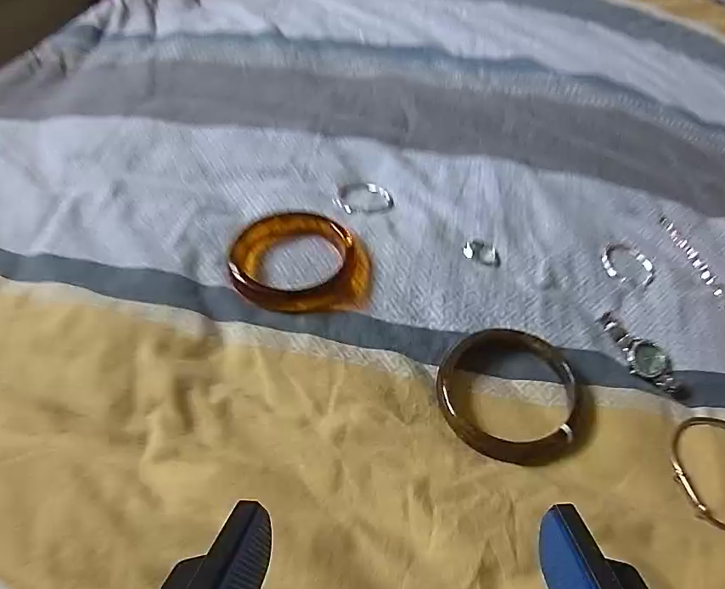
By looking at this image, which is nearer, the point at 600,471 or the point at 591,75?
the point at 600,471

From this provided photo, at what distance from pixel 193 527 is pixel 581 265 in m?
0.272

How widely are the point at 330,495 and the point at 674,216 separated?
34.4cm

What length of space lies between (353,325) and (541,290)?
0.376 feet

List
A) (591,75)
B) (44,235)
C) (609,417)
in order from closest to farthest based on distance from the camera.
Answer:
(609,417) < (44,235) < (591,75)

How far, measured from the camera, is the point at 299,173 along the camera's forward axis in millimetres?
378

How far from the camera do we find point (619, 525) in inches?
7.69

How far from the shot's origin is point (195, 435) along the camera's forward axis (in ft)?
0.749

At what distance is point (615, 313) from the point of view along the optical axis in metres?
0.291

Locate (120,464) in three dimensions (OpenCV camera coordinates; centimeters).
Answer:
(-11.4, 7.4, 21.5)

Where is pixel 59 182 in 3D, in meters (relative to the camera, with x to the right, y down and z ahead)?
(-0.238, -0.097, 0.359)

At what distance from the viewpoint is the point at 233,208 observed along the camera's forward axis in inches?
13.60

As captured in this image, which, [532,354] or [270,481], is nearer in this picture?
[270,481]

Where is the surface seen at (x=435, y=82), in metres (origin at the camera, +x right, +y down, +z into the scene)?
(0.071, -0.221, 0.508)

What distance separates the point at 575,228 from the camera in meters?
0.342

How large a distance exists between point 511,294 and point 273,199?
0.560ft

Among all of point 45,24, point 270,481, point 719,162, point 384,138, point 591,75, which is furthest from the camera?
point 45,24

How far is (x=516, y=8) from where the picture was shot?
2.550 feet

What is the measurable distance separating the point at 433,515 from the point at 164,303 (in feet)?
0.601

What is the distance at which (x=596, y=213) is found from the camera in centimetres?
36.0

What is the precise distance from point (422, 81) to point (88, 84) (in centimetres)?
37.0

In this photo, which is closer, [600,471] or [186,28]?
[600,471]

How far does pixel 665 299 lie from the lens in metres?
0.302
